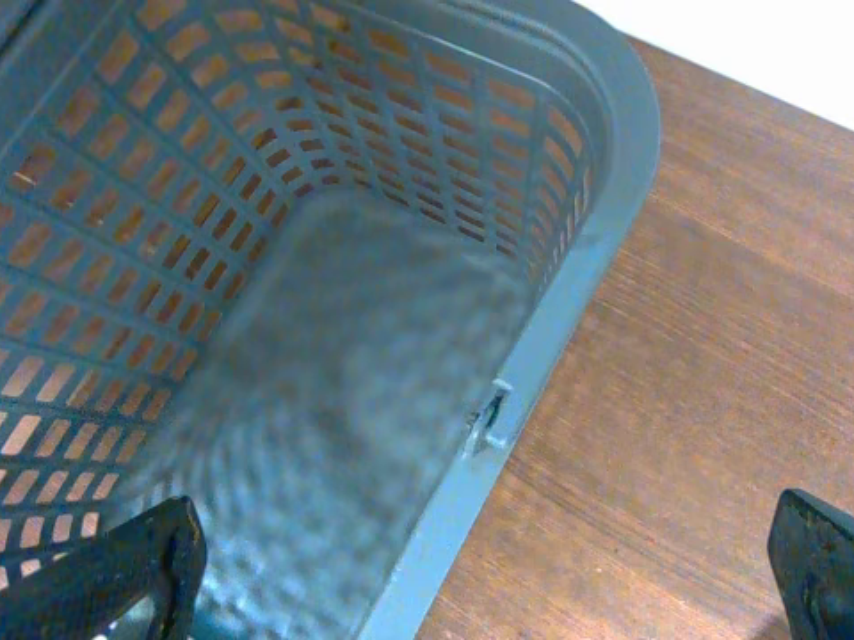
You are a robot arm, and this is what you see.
claw tip to the grey basket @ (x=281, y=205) distance ... 0.444 m
